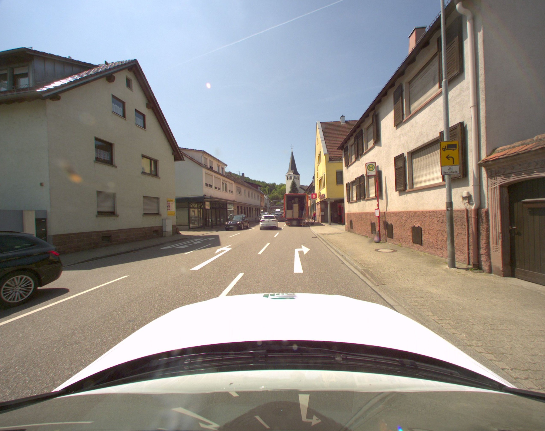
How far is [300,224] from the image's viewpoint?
24922 mm

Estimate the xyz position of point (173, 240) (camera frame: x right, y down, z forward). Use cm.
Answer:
(-678, 169, 1427)

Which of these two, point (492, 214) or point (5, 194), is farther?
point (5, 194)

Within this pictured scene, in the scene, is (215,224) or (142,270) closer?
(142,270)

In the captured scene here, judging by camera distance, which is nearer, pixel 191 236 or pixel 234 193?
pixel 191 236

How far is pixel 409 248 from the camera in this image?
7398mm

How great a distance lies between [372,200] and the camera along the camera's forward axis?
10.9 m

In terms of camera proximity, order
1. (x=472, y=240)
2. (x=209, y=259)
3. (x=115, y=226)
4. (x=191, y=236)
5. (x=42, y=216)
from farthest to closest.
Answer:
(x=191, y=236) > (x=115, y=226) > (x=42, y=216) > (x=209, y=259) > (x=472, y=240)

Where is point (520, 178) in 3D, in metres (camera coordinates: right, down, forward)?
(4.88, -0.71, 3.94)

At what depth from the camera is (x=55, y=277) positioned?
15.0 ft

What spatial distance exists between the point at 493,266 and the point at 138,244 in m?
15.7

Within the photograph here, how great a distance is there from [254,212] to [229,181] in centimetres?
1593

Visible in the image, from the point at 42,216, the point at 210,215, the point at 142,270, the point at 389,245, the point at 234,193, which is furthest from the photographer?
the point at 234,193

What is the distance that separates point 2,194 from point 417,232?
1772 centimetres

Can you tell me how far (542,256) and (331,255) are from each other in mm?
4902

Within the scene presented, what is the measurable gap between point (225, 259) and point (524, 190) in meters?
7.69

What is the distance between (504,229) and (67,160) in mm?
16216

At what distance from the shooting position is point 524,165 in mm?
3812

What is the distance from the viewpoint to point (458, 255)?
539 centimetres

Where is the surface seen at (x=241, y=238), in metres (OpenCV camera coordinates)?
(-2.04, 1.47, 13.72)

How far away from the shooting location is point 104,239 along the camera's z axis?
39.5 ft

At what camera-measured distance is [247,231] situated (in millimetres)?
18623

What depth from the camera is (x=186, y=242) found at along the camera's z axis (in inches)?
525
